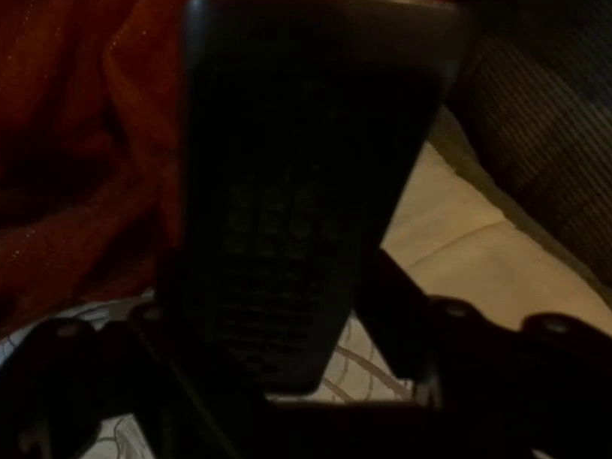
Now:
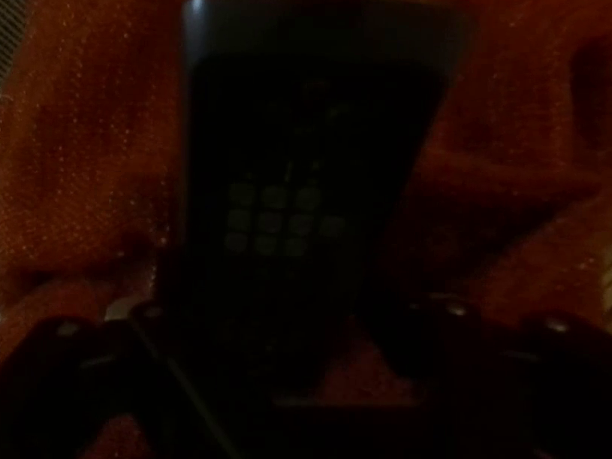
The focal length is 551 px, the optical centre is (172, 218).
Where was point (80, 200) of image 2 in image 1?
out of view
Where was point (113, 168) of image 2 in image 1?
out of view
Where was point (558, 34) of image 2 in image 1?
hidden
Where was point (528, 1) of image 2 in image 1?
hidden
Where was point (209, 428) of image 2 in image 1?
on the gripper
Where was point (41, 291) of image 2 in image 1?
out of view
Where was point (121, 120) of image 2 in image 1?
out of view
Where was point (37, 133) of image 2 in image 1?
out of view
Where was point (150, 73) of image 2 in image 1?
out of view
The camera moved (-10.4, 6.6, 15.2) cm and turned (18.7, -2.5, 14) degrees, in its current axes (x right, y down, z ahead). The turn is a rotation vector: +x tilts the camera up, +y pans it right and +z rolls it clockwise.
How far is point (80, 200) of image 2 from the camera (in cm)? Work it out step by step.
Match in image 1: out of view, so can't triangulate
Depth ≈ 20.4 cm
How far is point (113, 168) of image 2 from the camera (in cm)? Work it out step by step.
Match in image 1: out of view, so can't triangulate
Depth ≈ 20.5 cm
